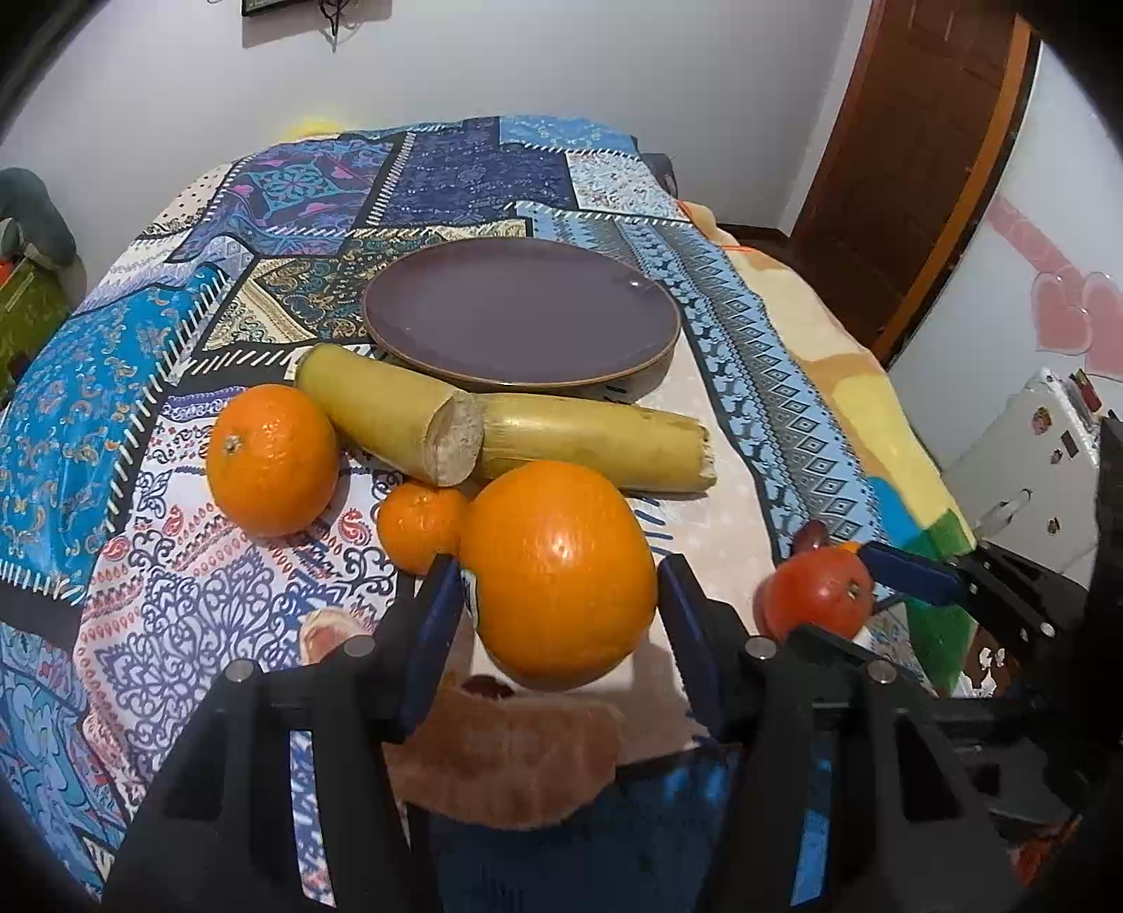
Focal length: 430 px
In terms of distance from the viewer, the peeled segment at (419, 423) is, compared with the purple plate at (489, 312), closer.
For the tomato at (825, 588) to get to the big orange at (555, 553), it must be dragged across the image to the left.
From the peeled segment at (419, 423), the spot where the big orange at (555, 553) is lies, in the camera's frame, 4.6 centimetres to the right, 3.3 centimetres down and 3.9 centimetres back.
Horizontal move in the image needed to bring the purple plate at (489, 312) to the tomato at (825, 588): right.
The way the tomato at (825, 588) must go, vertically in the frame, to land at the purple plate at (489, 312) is up.
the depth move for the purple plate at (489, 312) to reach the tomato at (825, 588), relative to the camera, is closer
